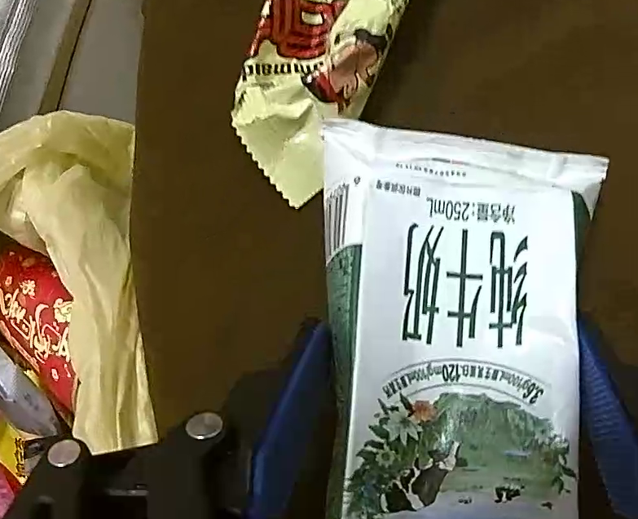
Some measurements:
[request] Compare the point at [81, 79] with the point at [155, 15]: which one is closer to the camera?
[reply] point at [155, 15]
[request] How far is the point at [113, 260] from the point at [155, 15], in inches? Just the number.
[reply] 4.2
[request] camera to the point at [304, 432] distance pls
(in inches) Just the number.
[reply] 3.9
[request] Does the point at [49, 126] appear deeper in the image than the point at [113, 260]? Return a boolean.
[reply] True
